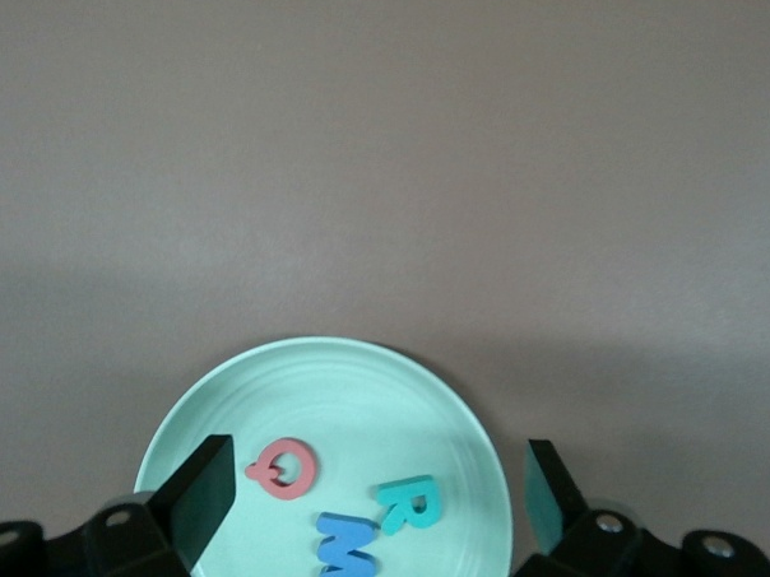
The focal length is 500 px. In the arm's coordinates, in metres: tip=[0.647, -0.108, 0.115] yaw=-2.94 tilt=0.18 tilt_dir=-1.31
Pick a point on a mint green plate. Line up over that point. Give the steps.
Mint green plate: pixel (380, 420)
Going straight down, the gripper lands at: (396, 406)
Error right in the picture: about -0.010 m
Error up in the picture: about -0.008 m
Picture right, in the arm's axes = (cos(yaw), sin(yaw)) = (cos(-2.94), sin(-2.94)) = (-0.980, -0.200)
Picture up, in the arm's axes = (-sin(yaw), cos(yaw)) = (0.200, -0.980)
Move = error right * picture right + error up * picture up = -0.010 * (-0.980, -0.200) + (-0.008) * (0.200, -0.980) = (0.008, 0.010) m
New position = tip + move = (0.647, -0.108) + (0.008, 0.010) = (0.655, -0.098) m
Length of the move = sqrt(0.008^2 + 0.010^2) = 0.013 m
Lined up before the move (within 0.02 m)? 0.013 < 0.02, so yes
